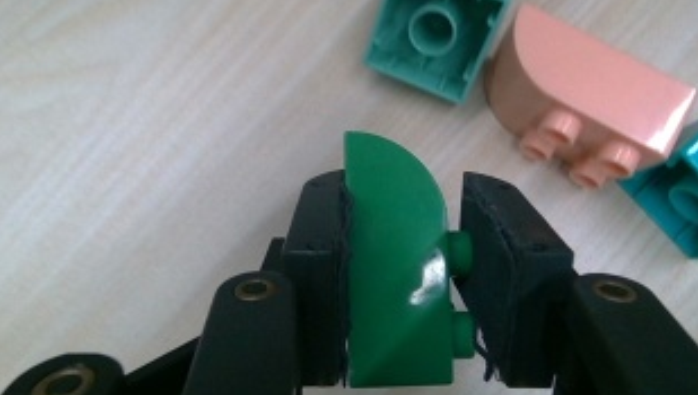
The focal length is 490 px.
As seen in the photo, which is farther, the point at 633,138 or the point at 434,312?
the point at 633,138

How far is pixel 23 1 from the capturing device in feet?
0.529

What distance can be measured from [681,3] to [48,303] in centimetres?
21.3

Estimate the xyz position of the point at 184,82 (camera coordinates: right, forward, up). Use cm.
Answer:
(-5.1, 15.3, 3.6)

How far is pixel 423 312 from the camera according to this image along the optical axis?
0.088 m

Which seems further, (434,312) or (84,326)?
(84,326)

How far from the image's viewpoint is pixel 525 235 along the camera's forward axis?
0.080 m

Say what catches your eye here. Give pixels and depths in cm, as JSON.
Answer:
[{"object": "green rounded brick", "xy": [396, 258], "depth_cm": 9.2}]

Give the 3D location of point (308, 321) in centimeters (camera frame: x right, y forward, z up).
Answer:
(-0.6, 7.9, -2.0)

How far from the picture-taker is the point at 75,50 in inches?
6.19

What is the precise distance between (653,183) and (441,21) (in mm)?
76

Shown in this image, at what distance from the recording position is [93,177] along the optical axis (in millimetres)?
150

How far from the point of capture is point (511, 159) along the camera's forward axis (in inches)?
5.69

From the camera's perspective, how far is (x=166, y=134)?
0.496 feet

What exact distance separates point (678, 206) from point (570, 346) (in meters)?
0.076

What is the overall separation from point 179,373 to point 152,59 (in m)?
0.116

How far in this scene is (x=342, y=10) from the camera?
0.508 ft

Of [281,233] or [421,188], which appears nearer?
[421,188]
